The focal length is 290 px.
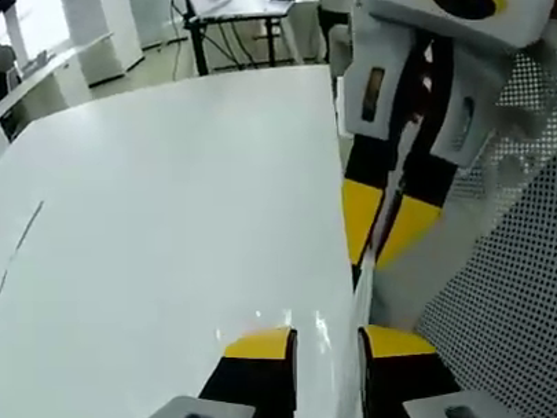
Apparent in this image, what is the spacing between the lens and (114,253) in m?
0.344

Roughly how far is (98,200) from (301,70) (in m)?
0.531

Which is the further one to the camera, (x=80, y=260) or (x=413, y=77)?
(x=80, y=260)

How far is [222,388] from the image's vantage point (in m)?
0.070

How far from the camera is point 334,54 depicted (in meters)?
1.857

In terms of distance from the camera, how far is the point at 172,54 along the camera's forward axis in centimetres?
369.4

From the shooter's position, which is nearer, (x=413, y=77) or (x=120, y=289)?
(x=413, y=77)

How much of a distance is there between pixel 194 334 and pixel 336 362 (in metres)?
0.138

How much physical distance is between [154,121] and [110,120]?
0.179m

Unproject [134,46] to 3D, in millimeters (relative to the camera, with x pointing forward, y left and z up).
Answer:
(3583, 2334, 2418)

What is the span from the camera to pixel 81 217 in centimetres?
40.3

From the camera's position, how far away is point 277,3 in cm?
73.6

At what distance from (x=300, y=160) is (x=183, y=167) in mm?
186

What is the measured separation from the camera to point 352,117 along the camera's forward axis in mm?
128

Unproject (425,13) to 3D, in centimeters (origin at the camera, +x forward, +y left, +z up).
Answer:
(7.5, -4.9, 6.9)

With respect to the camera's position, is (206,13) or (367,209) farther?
(206,13)

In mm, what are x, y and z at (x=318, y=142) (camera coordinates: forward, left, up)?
(439, -60, 103)

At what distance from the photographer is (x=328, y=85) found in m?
0.573

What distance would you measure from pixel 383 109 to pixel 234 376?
123 millimetres

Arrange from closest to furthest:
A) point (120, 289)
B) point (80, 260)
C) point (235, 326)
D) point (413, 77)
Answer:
1. point (413, 77)
2. point (235, 326)
3. point (120, 289)
4. point (80, 260)

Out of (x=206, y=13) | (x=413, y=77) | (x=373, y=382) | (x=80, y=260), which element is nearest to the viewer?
(x=373, y=382)

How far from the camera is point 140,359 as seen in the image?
0.248 meters

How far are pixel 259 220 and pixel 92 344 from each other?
0.259 meters
